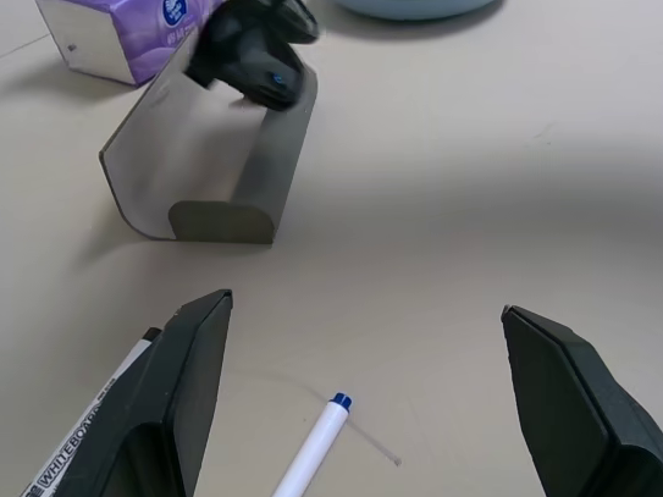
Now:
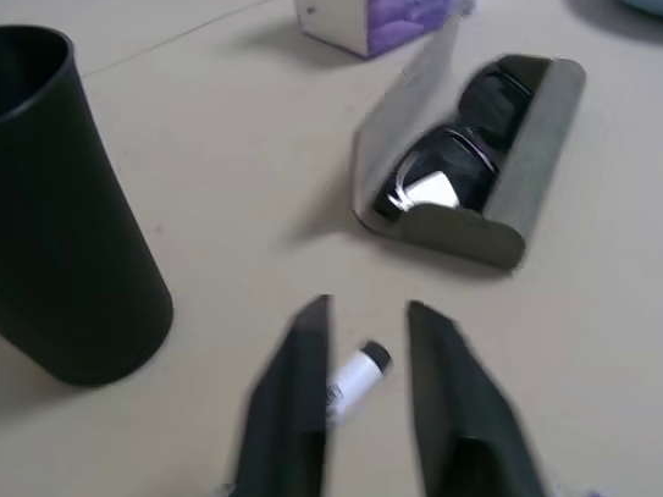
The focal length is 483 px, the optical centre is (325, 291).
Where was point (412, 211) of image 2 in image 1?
[172, 211]
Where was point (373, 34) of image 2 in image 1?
[134, 63]
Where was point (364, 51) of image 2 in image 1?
[131, 80]
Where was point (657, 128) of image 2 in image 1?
[381, 108]
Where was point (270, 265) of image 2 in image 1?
[59, 289]
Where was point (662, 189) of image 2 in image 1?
[387, 155]
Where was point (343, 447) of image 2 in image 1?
hidden
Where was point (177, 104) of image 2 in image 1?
out of view
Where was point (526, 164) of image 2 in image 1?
[267, 153]
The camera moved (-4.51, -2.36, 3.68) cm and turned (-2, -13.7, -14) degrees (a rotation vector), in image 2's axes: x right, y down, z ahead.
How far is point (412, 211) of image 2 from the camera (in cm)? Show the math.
Same point in image 1: (172, 211)
Lens distortion: small
With the camera's turn undone = (172, 211) rotated by (2, 13.7, 14) degrees = (315, 177)
Parallax in x = 315 − 412 = -97 px
Pixels from centre = 315 − 325 = -10 px
Depth = (focal length × move right − pixels from centre × move ahead) / parallax = (483 × (-4.51) − (-10) × 3.68) / (-97) = (-2178.33 − (-36.8)) / (-97) = -2141.53 / (-97) = 22.1 cm
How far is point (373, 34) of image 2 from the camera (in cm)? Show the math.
Same point in image 1: (134, 63)
Lens distortion: small
With the camera's turn undone = (134, 63) rotated by (2, 13.7, 14) degrees = (314, 29)
Parallax in x = 314 − 373 = -59 px
Pixels from centre = 314 − 325 = -11 px
Depth = (focal length × move right − pixels from centre × move ahead) / parallax = (483 × (-4.51) − (-11) × 3.68) / (-59) = (-2178.33 − (-40.48)) / (-59) = -2137.85 / (-59) = 36.2 cm
